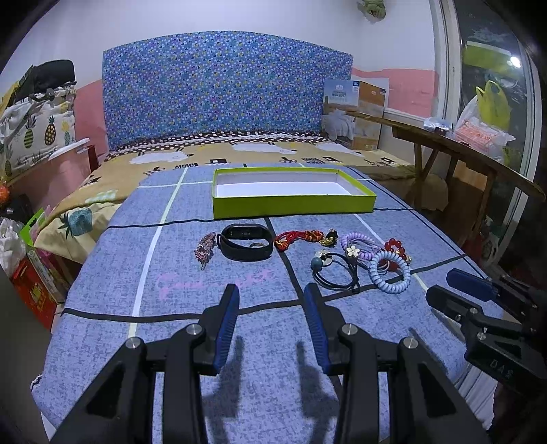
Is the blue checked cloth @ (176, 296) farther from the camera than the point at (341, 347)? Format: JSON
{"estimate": true}
